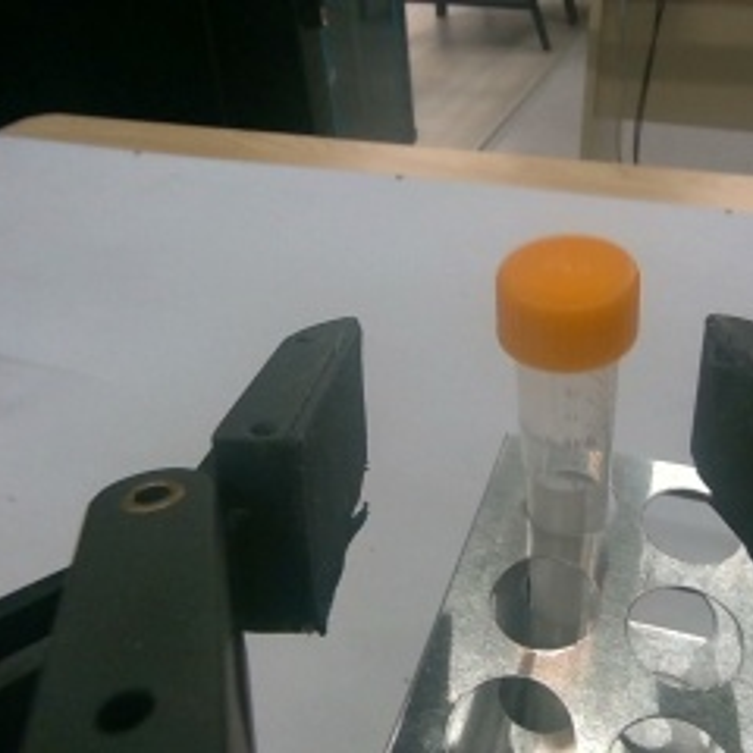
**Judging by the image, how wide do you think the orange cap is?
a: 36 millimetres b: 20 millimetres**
b: 20 millimetres

